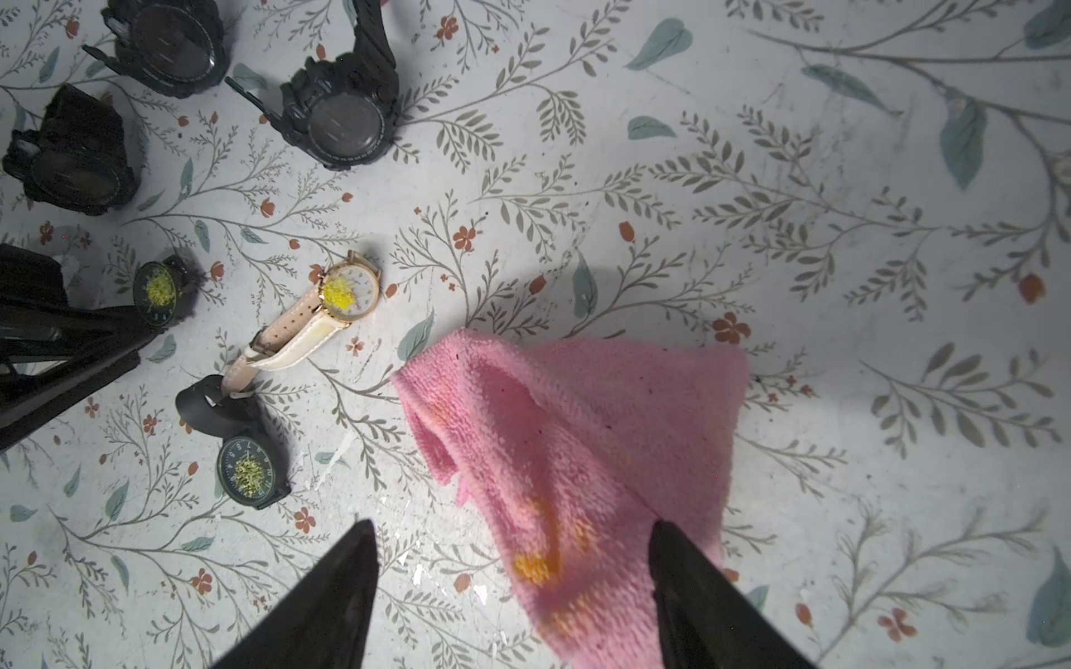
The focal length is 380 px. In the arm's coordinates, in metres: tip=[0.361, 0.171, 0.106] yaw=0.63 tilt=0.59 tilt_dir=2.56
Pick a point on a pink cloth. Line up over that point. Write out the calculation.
Pink cloth: at (552, 419)
Going straight down, the gripper lands at: (543, 499)
Error right in the image ≈ 0.001 m
Error up in the image ≈ 0.022 m
Image right, in the arm's axes = (cos(yaw), sin(yaw)) = (cos(0.63), sin(0.63)) = (0.808, 0.589)
Image up, in the arm's axes = (-sin(yaw), cos(yaw)) = (-0.589, 0.808)
Move = error right * image right + error up * image up = 0.001 * (0.808, 0.589) + 0.022 * (-0.589, 0.808) = (-0.012, 0.018) m
Target = tip + move = (0.361, 0.171) + (-0.012, 0.018) = (0.349, 0.189) m
Distance to move = sqrt((-0.012)^2 + 0.018^2) = 0.022 m
Lined up before moving (within 0.02 m)? 0.022 >= 0.02, so no
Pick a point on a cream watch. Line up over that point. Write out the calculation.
Cream watch: at (343, 298)
Going straight down, the gripper lands at: (543, 499)
Error right in the image ≈ -0.115 m
Error up in the image ≈ 0.074 m
Image right, in the arm's axes = (cos(yaw), sin(yaw)) = (cos(0.63), sin(0.63)) = (0.808, 0.589)
Image up, in the arm's axes = (-sin(yaw), cos(yaw)) = (-0.589, 0.808)
Move = error right * image right + error up * image up = -0.115 * (0.808, 0.589) + 0.074 * (-0.589, 0.808) = (-0.137, -0.008) m
Target = tip + move = (0.361, 0.171) + (-0.137, -0.008) = (0.224, 0.163) m
Distance to move = sqrt((-0.137)^2 + (-0.008)^2) = 0.137 m
Lined up before moving (within 0.02 m)? 0.137 >= 0.02, so no
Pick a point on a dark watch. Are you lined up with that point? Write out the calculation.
Dark watch: at (336, 119)
Going straight down, the gripper lands at: (543, 499)
Error right in the image ≈ -0.110 m
Error up in the image ≈ 0.157 m
Image right, in the arm's axes = (cos(yaw), sin(yaw)) = (cos(0.63), sin(0.63)) = (0.808, 0.589)
Image up, in the arm's axes = (-sin(yaw), cos(yaw)) = (-0.589, 0.808)
Move = error right * image right + error up * image up = -0.110 * (0.808, 0.589) + 0.157 * (-0.589, 0.808) = (-0.181, 0.062) m
Target = tip + move = (0.361, 0.171) + (-0.181, 0.062) = (0.180, 0.233) m
Distance to move = sqrt((-0.181)^2 + 0.062^2) = 0.191 m
Lined up (within 0.02 m)? 0.191 >= 0.02, so no
